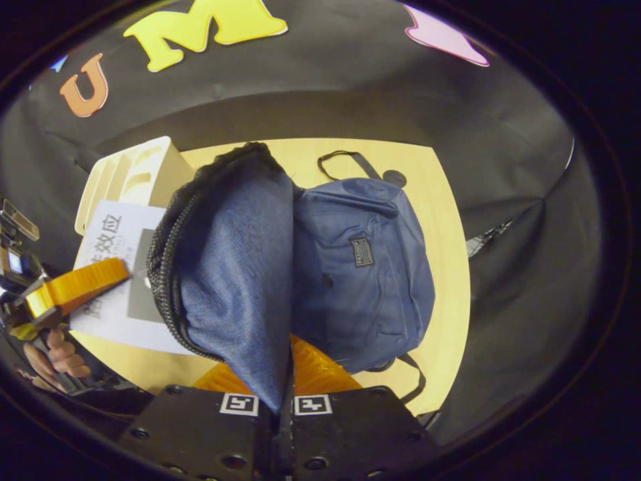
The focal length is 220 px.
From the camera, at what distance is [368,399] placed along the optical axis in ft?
0.202

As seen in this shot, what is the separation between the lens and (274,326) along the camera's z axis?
9.6 cm

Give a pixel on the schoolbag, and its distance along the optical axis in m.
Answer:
(366,267), 0.368 m

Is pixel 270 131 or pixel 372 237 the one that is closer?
pixel 372 237

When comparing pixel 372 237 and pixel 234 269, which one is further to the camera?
pixel 372 237

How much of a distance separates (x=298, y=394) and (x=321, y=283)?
0.914ft

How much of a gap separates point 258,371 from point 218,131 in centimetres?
65.3

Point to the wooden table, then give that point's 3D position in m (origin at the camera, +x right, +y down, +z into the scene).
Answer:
(445, 220), at (0.285, -0.058, 0.438)

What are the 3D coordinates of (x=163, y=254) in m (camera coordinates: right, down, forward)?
(-0.069, 0.005, 0.079)

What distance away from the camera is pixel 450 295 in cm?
37.4

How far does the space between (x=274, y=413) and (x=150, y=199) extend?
0.411 meters

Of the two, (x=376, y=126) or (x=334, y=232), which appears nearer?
(x=334, y=232)

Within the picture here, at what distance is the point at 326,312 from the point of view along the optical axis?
1.079 ft

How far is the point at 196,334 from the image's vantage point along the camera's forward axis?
8.0cm

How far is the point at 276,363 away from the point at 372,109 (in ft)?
1.776

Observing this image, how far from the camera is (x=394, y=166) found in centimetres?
50.0

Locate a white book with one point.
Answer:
[107, 314]

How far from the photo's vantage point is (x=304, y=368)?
0.301 feet

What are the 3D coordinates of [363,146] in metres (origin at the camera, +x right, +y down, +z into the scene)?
(0.125, -0.280, 0.531)

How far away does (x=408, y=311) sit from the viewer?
1.047 feet
